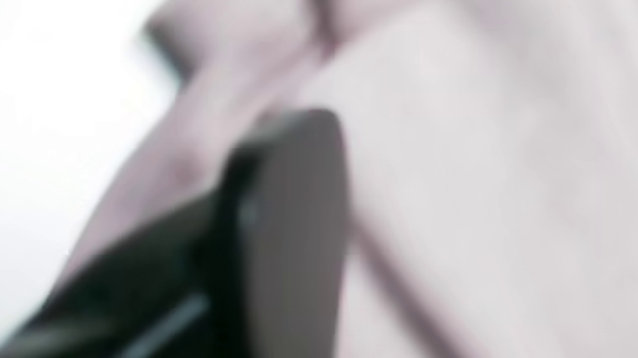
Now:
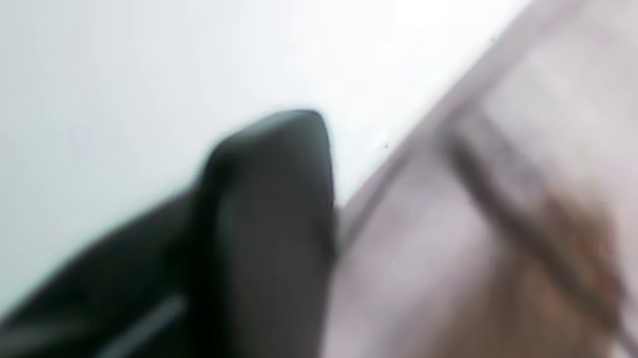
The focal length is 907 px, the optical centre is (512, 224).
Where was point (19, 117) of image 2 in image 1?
out of view
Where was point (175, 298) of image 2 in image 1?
on the gripper
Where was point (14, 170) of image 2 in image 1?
out of view
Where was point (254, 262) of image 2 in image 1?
on the gripper
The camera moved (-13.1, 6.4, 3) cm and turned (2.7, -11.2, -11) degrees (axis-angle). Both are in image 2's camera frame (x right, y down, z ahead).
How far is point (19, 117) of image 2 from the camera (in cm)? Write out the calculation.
Match in image 1: out of view, so can't triangulate
Depth ≈ 12.1 cm
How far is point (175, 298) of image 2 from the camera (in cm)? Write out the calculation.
Match in image 1: it moves with the camera, so can't triangulate
Depth ≈ 8.4 cm
